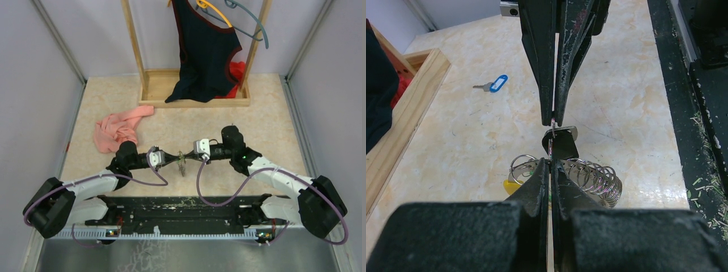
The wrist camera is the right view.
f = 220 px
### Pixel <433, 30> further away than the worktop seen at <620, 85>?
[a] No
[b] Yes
[b] Yes

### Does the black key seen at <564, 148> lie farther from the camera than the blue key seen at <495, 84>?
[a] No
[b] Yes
[a] No

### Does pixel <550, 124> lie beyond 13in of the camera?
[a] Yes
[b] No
[b] No

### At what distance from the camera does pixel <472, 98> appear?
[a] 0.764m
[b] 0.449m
[b] 0.449m

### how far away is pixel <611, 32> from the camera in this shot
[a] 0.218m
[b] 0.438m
[b] 0.438m

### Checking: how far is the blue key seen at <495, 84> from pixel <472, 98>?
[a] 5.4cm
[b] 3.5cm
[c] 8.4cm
[a] 5.4cm

